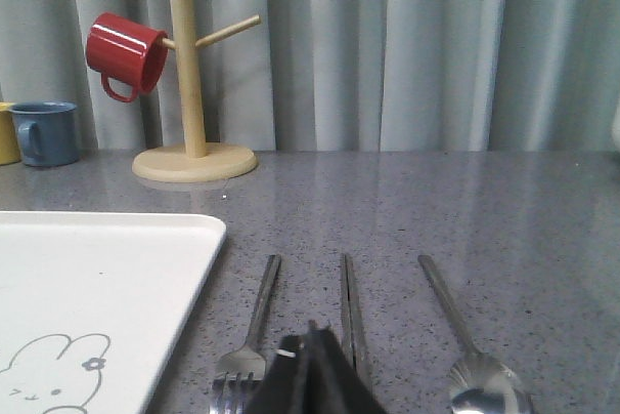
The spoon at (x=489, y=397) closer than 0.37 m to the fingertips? yep
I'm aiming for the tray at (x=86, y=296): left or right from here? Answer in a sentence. To reach the tray at (x=86, y=296), the hand has to go left.
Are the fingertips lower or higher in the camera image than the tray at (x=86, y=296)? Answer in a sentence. The fingertips are lower in the camera image.
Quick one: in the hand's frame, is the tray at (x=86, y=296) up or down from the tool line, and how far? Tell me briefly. Go 0.082 m down.
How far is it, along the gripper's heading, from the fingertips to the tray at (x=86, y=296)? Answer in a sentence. In the pointing direction, the distance still to close between the jaws and the tray at (x=86, y=296) is 0.194 m.
